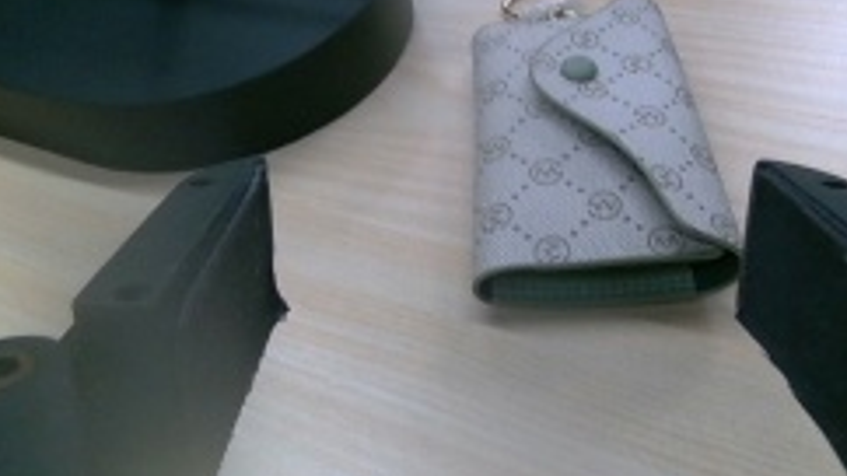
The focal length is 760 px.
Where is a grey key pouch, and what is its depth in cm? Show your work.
Pixel: (600, 152)
Endpoints: (474, 141), (708, 141)
Size in the image = 708 - 474 = 234 px
Real size ≈ 6.3 cm
Distance from the camera = focal length · real size / size in the image = 760 · 6.3 / 234 = 20.5 cm
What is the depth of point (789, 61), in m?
0.25
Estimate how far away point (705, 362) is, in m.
0.18
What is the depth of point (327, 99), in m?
0.25
